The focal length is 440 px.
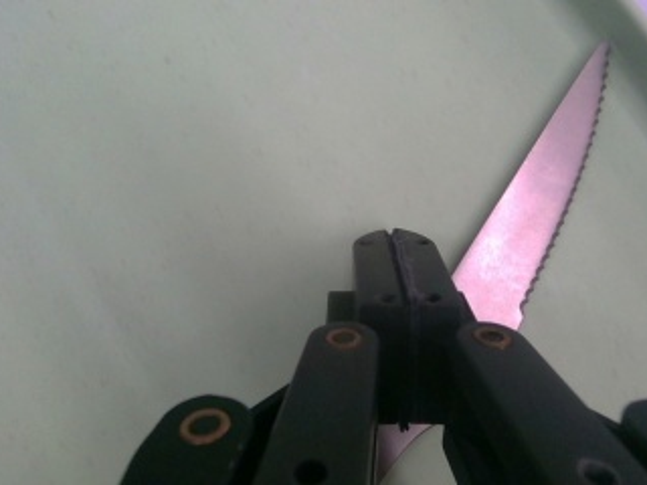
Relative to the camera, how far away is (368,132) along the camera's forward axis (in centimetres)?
11.5

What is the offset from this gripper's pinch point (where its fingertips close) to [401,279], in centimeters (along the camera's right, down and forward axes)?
(-0.1, 0.1, -3.1)

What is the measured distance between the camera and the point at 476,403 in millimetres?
61

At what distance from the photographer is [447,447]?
76 millimetres

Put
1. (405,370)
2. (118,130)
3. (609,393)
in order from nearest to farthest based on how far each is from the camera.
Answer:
(405,370), (609,393), (118,130)

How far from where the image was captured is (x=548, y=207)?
0.107 meters

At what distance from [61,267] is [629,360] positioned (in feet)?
0.483

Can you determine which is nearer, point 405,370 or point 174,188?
point 405,370

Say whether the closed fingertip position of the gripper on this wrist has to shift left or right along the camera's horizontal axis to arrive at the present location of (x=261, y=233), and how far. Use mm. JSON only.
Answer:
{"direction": "left", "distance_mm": 31}

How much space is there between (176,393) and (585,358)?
102 mm

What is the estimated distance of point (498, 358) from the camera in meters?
0.064

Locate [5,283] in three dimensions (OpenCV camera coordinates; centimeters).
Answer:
(-8.6, 1.1, 12.3)

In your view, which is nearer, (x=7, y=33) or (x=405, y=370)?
(x=405, y=370)

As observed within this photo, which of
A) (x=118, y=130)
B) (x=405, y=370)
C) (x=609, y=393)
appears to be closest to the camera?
(x=405, y=370)

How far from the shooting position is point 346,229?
11.4 cm

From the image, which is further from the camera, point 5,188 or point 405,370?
point 5,188

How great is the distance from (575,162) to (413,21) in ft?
0.186

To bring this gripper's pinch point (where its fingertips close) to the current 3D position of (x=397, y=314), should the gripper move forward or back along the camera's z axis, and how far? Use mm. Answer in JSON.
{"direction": "back", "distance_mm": 37}

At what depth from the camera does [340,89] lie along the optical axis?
118 millimetres

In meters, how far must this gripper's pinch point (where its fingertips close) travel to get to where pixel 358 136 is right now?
0.035

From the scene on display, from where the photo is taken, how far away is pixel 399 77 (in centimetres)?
11.6

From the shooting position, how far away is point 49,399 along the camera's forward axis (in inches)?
4.65

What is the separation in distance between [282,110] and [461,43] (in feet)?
0.168

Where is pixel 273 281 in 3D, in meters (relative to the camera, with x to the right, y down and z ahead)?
(-0.013, 0.010, 0.114)

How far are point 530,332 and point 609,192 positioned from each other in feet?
0.133

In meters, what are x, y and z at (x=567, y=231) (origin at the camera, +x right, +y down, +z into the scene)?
(0.061, -0.003, 0.106)
